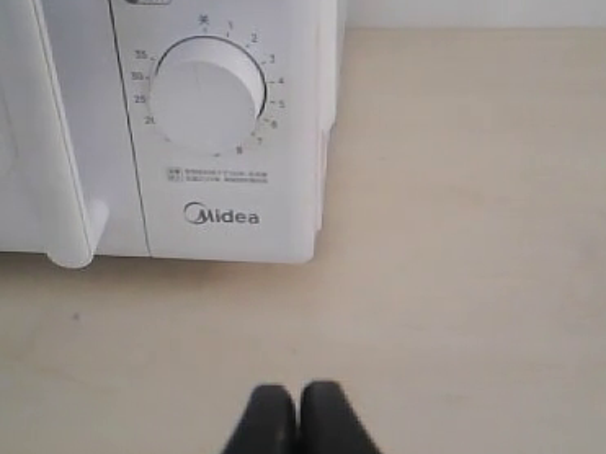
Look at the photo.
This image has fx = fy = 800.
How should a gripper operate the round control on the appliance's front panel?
Grip its sides and twist
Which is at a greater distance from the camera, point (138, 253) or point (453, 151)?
Point (453, 151)
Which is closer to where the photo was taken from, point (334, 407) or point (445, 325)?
Point (334, 407)
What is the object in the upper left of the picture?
It is a white Midea microwave.
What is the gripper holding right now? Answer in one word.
Nothing
